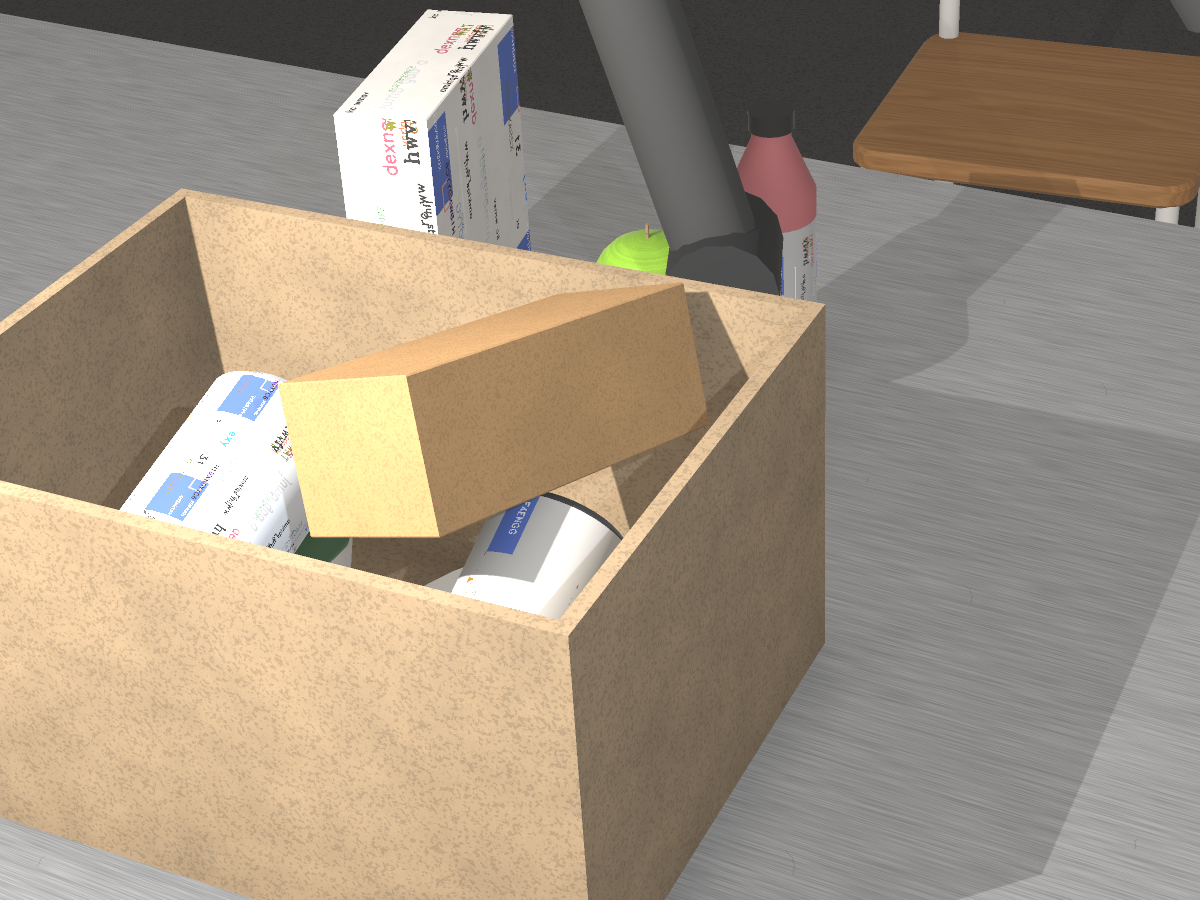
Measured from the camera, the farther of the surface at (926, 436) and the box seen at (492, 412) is the surface at (926, 436).
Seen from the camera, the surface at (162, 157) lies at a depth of 1.87m.
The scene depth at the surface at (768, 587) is 1.16m.
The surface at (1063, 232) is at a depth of 1.68m.
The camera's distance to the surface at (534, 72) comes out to 4.31m.
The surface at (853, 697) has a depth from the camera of 1.23m.
